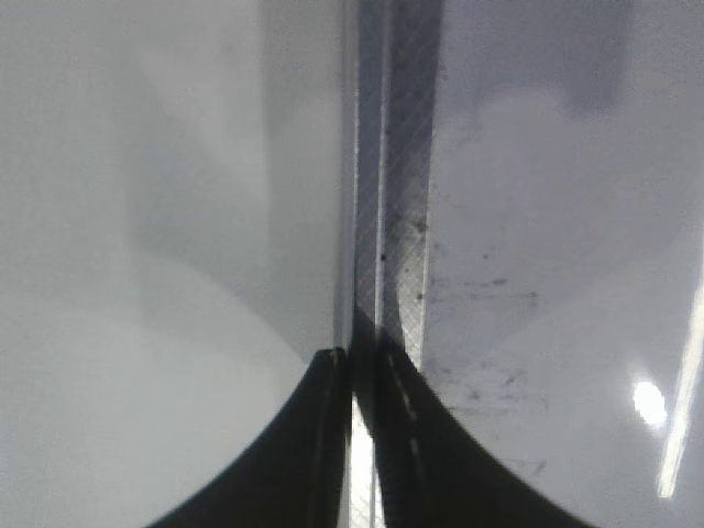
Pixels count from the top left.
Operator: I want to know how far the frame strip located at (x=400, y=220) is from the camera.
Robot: 114 mm
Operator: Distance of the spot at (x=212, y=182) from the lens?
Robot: 112 mm
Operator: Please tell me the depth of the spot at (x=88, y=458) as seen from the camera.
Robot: 129 mm
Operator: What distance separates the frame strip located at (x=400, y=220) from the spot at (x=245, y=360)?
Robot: 49 mm
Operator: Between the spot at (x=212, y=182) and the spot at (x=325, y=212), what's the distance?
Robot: 24 mm
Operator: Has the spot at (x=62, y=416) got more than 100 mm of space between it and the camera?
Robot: yes
